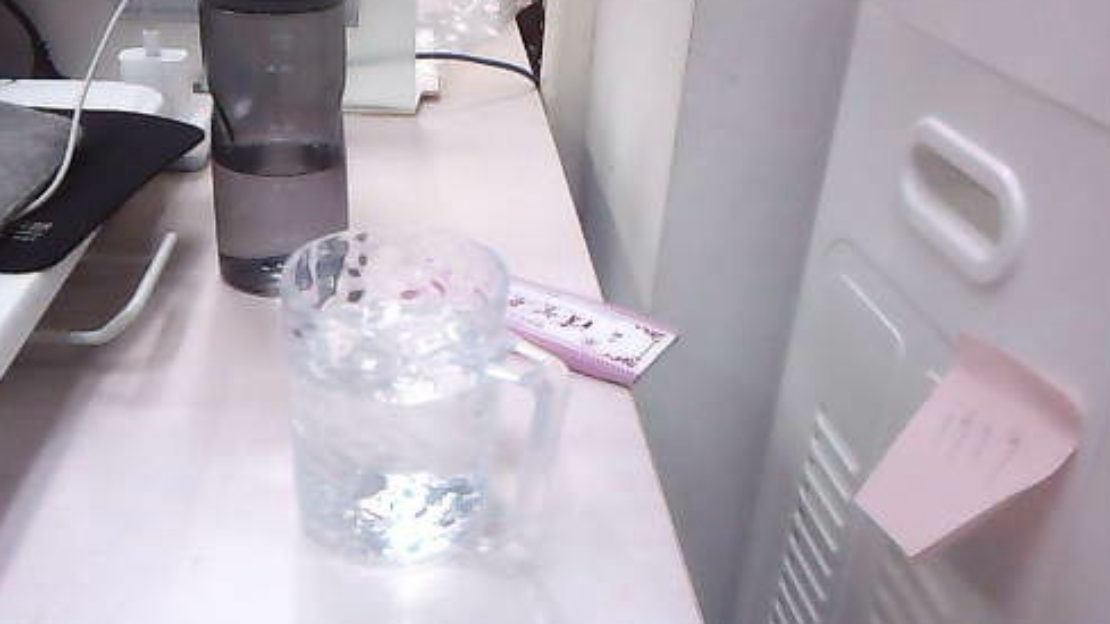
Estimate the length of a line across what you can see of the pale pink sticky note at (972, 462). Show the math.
True size ≈ 7.2 cm
Endpoints: (907, 556), (1034, 373)
Size in pixels = sqrt((1034 - 907)^2 + (556 - 373)^2) = 223 px
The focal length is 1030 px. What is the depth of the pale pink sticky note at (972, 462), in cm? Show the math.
Distance = focal length * true size / size in pixels = 1030 * 7.2 / 223 = 33.3 cm
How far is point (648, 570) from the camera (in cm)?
36.0
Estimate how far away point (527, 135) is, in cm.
78.6
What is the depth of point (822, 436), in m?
0.50
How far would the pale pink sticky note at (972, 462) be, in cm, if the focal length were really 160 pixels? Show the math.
Distance = focal length * true size / size in pixels = 160 * 7.2 / 223 = 5.2 cm
